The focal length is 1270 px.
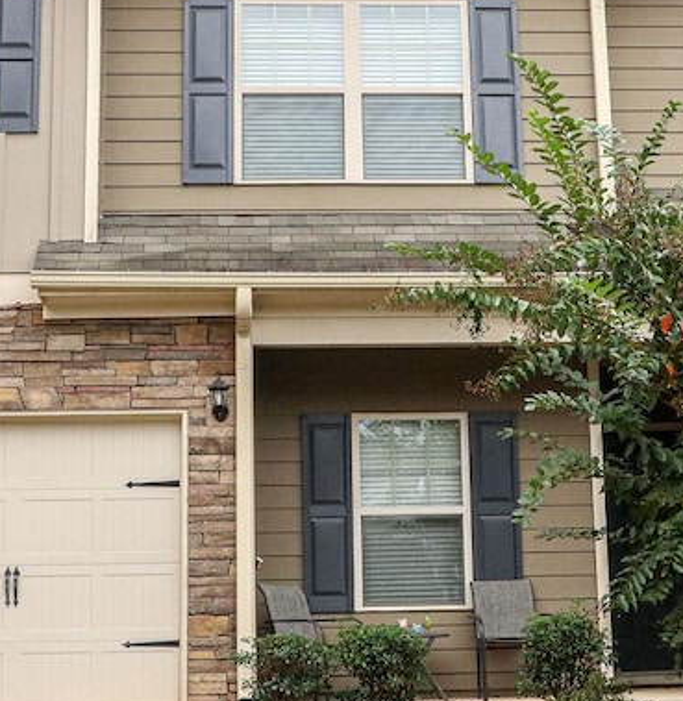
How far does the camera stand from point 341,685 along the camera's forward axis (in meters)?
8.57

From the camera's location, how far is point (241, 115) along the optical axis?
893 cm

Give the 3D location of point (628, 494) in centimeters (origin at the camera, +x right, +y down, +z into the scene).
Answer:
(133, 67, 600)

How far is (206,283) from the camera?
26.3 ft

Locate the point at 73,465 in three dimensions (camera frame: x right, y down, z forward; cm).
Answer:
(-175, 75, 830)

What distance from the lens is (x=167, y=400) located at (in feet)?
27.1

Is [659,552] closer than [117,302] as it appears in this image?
Yes

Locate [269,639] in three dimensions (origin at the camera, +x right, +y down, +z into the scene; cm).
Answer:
(-44, 173, 775)

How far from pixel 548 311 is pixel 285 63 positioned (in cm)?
402

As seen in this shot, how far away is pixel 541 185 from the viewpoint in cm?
893

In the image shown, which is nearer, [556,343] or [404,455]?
[556,343]

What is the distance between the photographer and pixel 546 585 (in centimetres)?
882

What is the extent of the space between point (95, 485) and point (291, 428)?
1.43m

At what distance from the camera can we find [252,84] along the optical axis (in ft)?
29.4

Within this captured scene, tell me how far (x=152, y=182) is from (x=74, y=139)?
682mm

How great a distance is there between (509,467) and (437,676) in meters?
1.50

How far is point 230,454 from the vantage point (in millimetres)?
8217

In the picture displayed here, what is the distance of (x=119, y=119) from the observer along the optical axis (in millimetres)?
8873

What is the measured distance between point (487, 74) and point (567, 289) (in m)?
3.83

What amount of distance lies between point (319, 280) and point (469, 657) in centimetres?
282

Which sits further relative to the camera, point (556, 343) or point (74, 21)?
point (74, 21)
